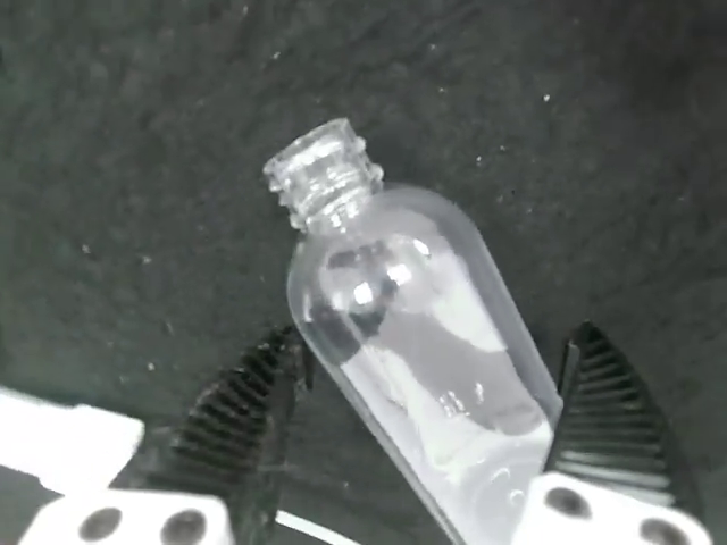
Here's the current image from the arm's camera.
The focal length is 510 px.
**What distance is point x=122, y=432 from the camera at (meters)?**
0.142 meters.

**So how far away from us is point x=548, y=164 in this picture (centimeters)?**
11.7 centimeters.

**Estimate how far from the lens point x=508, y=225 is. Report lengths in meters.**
0.123 meters.

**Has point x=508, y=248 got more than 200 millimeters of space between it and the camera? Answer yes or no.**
No.

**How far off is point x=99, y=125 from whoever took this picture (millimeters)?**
114 millimeters.

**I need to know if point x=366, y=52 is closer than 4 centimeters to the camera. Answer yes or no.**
No.

